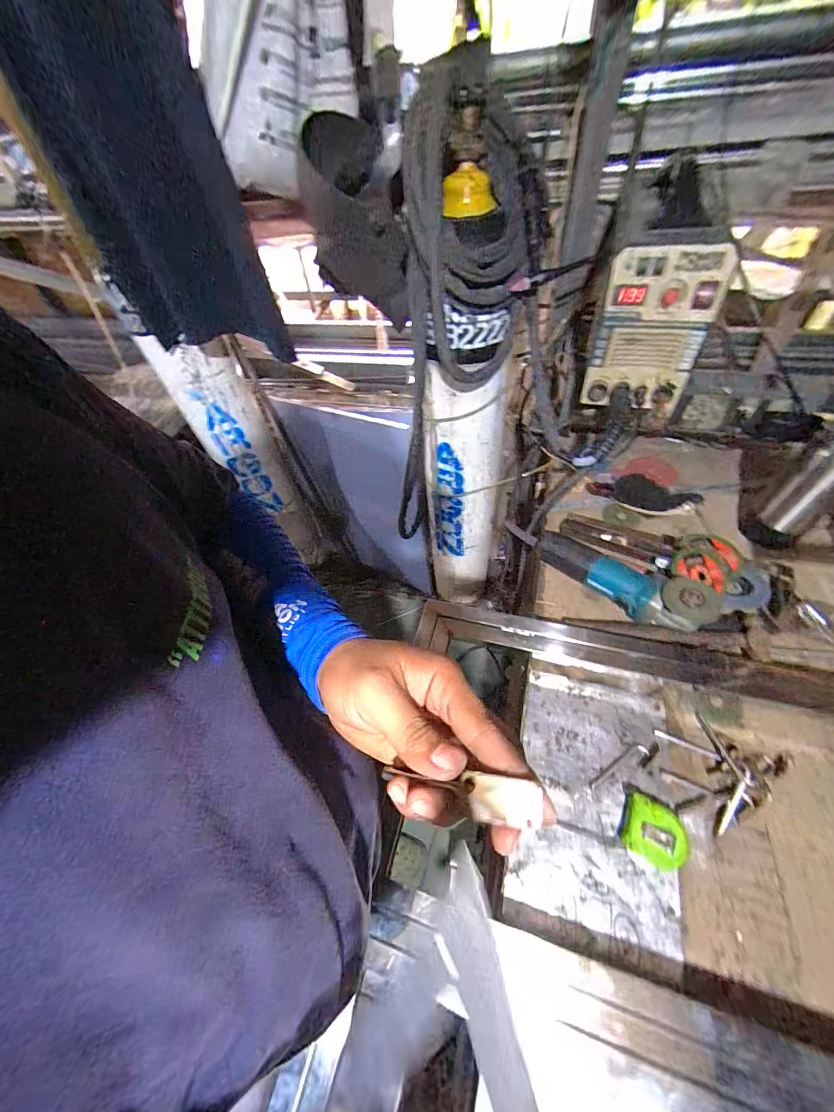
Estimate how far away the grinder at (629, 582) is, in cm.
63.0
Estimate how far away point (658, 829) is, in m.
0.447
